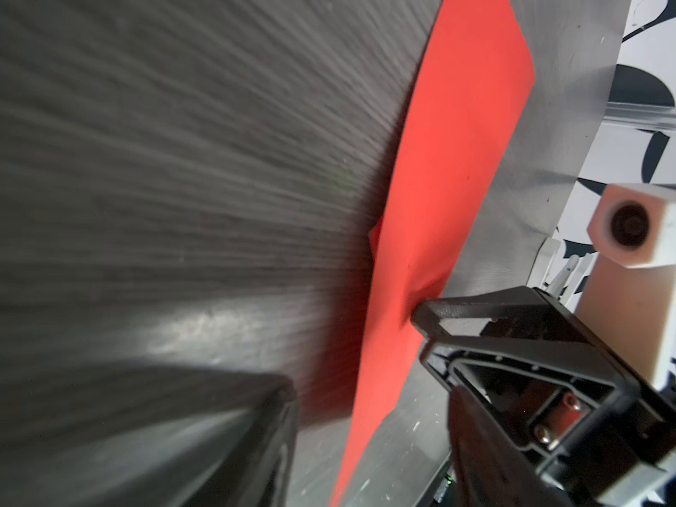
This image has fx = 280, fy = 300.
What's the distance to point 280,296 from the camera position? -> 0.083 m.
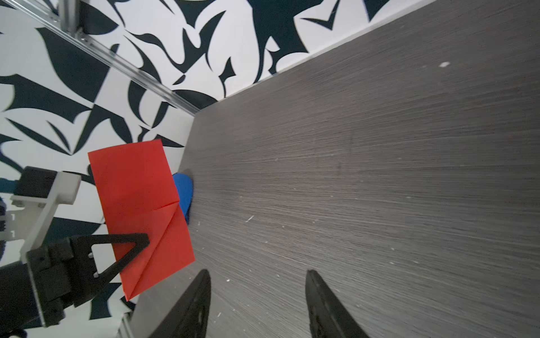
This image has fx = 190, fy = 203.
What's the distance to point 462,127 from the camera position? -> 0.204 m.
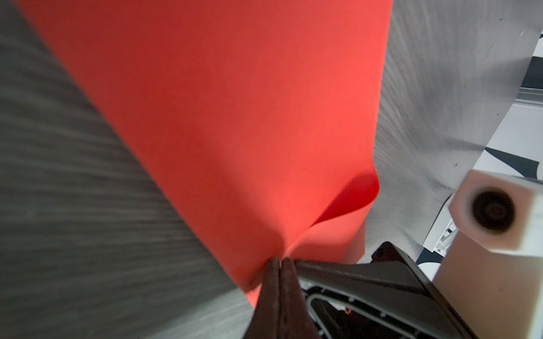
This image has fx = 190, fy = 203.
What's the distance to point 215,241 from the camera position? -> 0.067 m.
